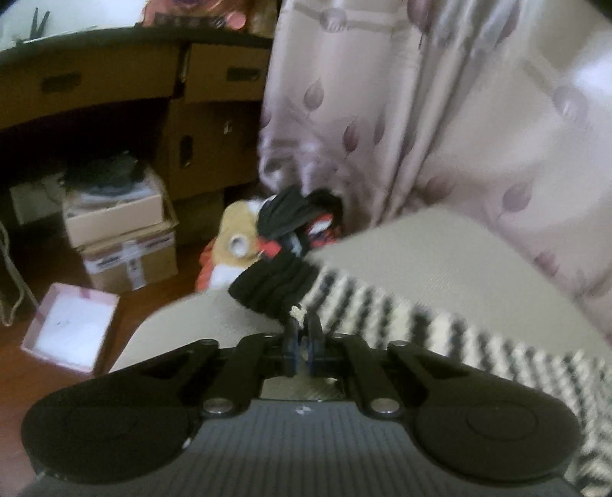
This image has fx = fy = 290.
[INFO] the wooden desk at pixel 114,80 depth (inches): 16.3
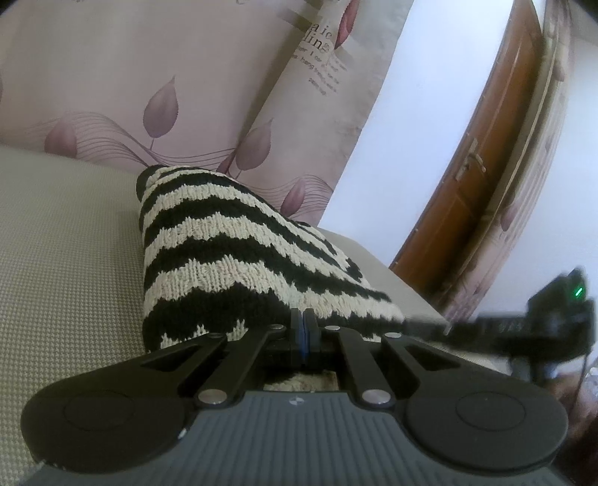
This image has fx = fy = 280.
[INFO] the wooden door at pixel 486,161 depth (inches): 34.2
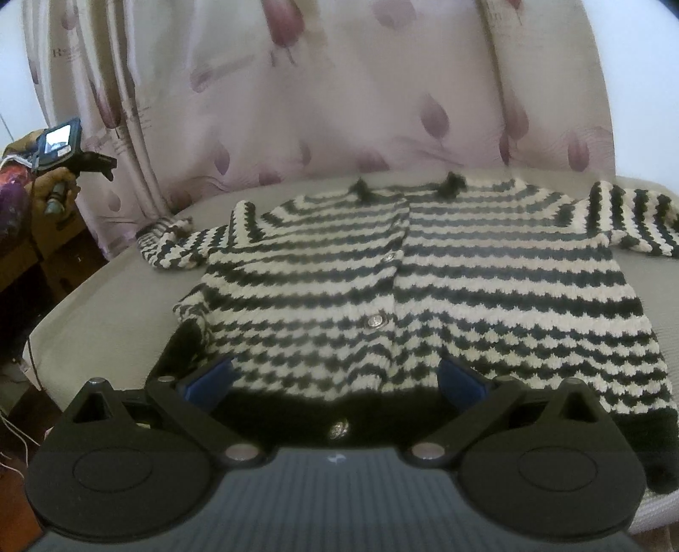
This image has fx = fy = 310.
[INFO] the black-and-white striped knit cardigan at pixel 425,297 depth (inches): 9.7
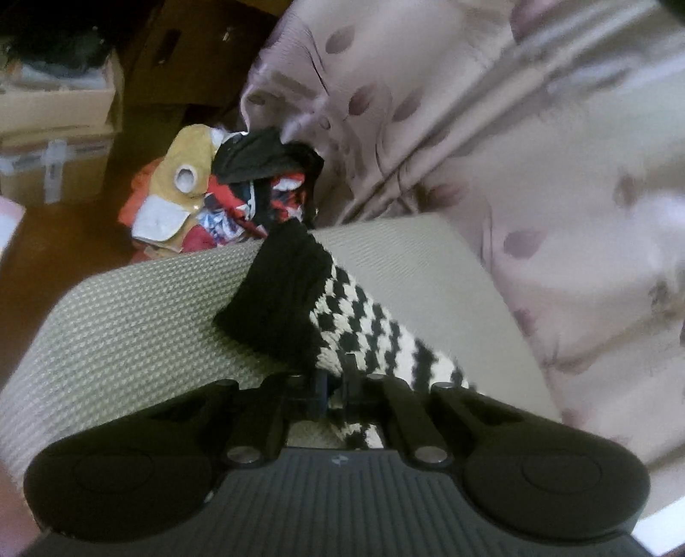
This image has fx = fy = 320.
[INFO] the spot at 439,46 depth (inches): 15.5
